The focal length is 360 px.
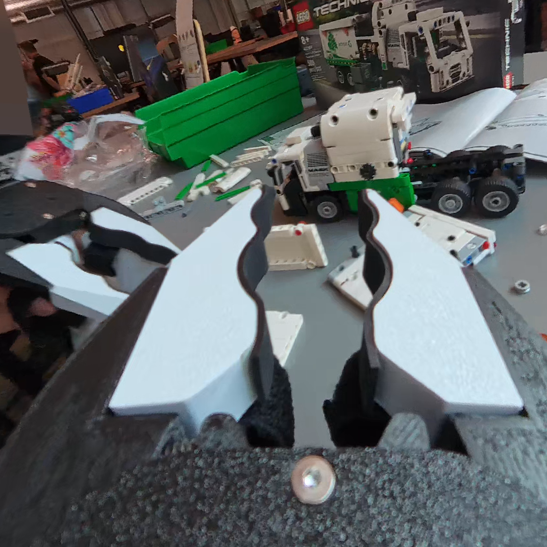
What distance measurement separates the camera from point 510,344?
7.0 cm

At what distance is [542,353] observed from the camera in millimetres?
67

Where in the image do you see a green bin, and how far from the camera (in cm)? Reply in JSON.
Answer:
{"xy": [224, 116], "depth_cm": 63.1}

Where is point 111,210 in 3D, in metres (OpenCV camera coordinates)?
(-0.125, -0.053, 0.302)

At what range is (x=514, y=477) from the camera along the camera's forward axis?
0.053 meters

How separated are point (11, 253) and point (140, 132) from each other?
47.9 centimetres

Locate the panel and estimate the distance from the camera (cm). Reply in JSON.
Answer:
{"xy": [284, 330], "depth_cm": 24.3}

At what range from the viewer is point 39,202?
0.282 metres

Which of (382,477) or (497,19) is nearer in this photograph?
(382,477)

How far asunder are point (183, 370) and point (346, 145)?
9.62 inches

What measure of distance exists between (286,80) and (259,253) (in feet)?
2.164

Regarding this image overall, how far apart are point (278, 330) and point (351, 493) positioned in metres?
0.193

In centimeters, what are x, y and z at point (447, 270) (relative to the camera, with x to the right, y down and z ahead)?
(4.5, -0.1, 8.8)

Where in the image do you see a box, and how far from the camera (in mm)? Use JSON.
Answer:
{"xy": [415, 32], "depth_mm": 441}

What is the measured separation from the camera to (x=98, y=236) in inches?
11.29

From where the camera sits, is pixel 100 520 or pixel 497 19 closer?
pixel 100 520

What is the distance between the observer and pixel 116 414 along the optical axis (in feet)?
0.227

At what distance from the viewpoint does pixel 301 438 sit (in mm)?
190

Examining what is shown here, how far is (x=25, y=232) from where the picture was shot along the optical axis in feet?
0.855
